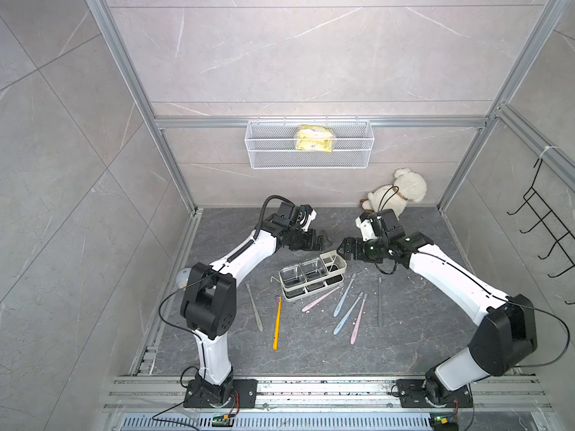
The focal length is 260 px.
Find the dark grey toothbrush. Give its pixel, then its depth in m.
(380, 312), 0.906 m
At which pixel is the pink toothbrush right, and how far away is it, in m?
(355, 325), 0.876 m
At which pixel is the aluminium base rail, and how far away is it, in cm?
(136, 404), 74.2 cm
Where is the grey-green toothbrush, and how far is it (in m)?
(257, 316), 0.894 m
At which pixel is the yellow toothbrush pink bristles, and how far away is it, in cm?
(275, 346), 83.1 cm
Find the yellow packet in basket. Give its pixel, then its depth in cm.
(312, 138), 89.1 cm
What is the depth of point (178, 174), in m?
1.100
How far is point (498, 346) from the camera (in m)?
0.427
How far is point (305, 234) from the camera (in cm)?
80.6
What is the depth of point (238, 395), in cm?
74.4
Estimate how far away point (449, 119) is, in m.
0.938
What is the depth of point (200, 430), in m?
0.704
